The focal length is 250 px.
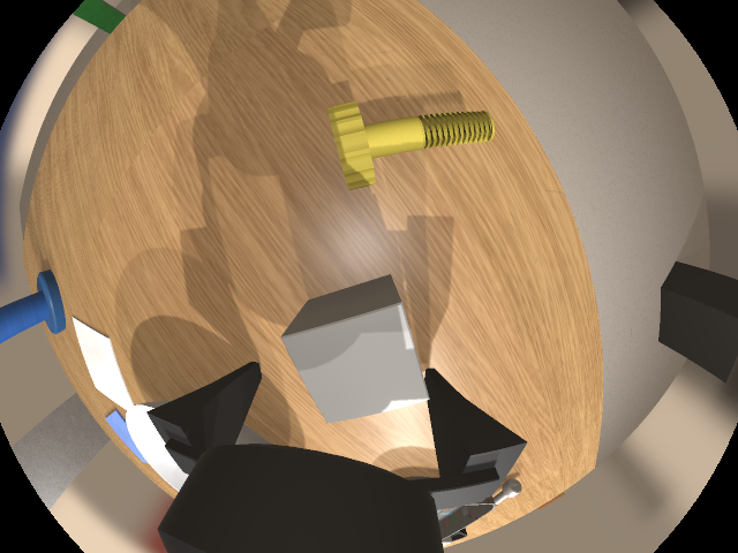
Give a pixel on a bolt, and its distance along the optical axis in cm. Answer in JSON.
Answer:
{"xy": [399, 137], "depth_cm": 8.7}

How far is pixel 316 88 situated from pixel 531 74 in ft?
5.172

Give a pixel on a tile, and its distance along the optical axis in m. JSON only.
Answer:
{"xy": [106, 361], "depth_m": 0.146}

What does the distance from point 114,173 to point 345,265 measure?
208 mm

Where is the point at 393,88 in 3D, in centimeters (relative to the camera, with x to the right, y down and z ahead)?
(1.3, -10.1, 10.5)

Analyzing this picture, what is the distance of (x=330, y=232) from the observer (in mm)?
122

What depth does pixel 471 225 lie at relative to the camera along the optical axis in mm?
121

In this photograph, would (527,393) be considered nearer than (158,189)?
No

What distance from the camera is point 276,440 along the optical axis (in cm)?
15.6

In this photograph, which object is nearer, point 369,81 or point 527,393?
point 369,81

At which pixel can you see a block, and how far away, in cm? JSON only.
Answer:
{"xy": [356, 351], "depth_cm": 8.6}

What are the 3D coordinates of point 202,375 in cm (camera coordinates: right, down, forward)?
(-12.3, 7.3, 14.3)

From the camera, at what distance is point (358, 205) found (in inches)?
4.67

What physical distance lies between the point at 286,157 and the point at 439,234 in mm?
89

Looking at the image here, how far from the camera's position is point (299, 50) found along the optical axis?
97mm

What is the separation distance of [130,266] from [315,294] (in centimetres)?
15.3

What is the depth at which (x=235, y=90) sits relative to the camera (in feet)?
0.334

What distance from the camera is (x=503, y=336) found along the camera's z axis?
0.443ft

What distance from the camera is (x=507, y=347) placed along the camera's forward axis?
0.137 metres

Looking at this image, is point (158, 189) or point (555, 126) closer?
point (158, 189)
